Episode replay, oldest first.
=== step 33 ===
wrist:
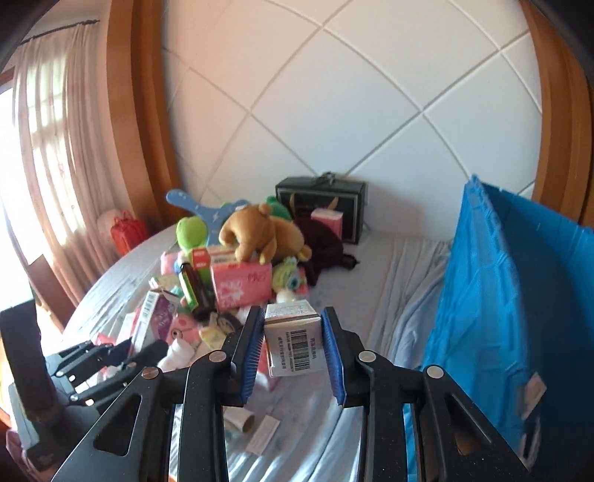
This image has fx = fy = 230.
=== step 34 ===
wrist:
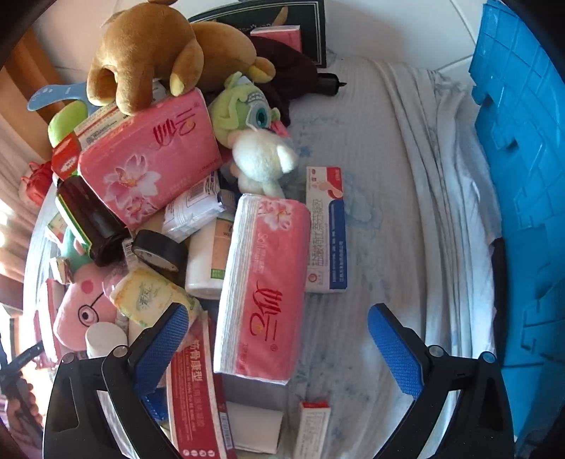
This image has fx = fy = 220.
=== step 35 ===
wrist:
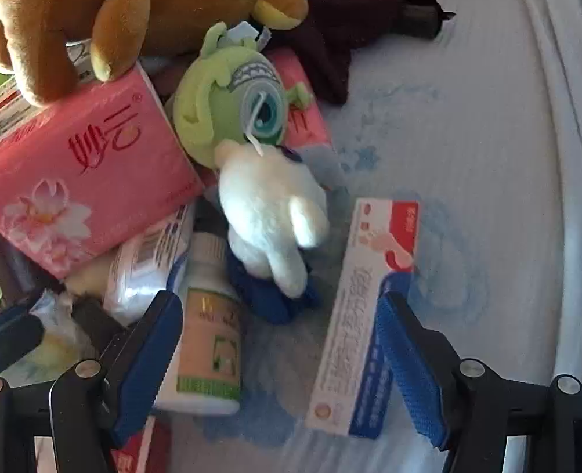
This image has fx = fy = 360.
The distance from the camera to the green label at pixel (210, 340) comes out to 180mm.
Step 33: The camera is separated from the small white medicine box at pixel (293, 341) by 111mm.
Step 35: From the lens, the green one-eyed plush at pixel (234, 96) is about 157mm away.
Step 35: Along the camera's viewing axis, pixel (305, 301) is 207mm out.
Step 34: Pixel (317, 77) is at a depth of 292mm.
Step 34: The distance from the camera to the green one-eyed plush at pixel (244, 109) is 157mm.
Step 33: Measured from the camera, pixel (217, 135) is 794mm away.
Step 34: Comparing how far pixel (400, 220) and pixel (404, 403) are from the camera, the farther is pixel (400, 220).
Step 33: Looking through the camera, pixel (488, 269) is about 164mm away.
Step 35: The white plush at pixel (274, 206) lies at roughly 152mm from the camera.
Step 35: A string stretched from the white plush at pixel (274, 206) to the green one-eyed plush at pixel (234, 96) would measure 56mm.
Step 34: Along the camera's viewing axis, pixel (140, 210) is 164mm out.
